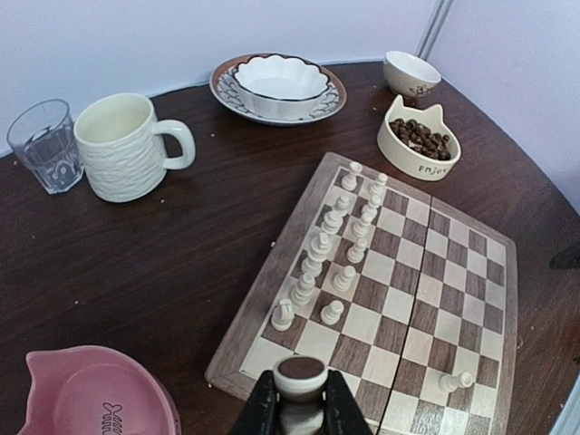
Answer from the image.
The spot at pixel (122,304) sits 25cm from the camera.
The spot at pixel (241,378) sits 21cm from the camera.
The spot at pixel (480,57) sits 59cm from the camera.
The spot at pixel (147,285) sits 26cm from the camera.
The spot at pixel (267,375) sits 8cm from the camera.
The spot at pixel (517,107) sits 57cm from the camera.
